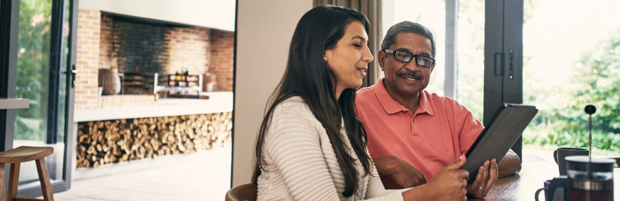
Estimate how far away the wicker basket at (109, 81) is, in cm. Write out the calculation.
Opposite edges: (109, 68), (109, 95)
Actual span: about 32.5 cm
Apparent span = 95 - 68 = 27 px
Focal length: about 440 px
Distance from the camera = focal length * actual span / apparent span = 440 * 32.5 / 27 = 529.6 cm
